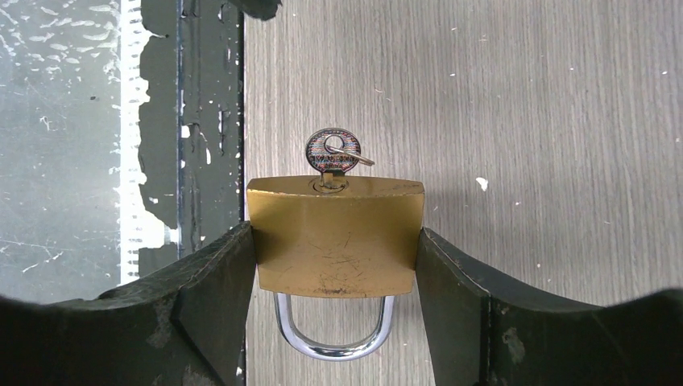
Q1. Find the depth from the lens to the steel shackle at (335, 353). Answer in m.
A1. Maybe 0.172 m.

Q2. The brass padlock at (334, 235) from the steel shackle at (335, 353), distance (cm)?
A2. approx 7.5 cm

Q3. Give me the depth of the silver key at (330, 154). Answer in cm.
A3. The silver key at (330, 154) sits about 12.6 cm away.

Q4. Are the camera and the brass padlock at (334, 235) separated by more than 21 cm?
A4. No.

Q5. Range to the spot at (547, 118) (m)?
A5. Approximately 0.240 m.

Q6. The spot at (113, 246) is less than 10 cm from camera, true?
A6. No.

